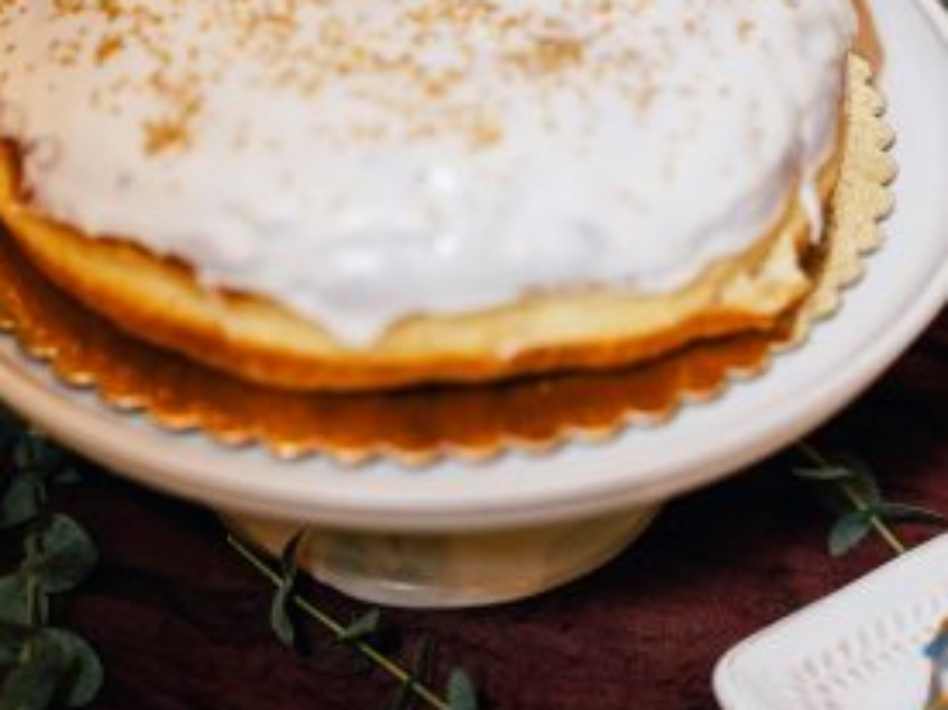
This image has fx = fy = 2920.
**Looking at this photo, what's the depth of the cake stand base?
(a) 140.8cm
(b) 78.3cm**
b

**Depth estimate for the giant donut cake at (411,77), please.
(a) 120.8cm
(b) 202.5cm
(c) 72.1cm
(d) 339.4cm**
c

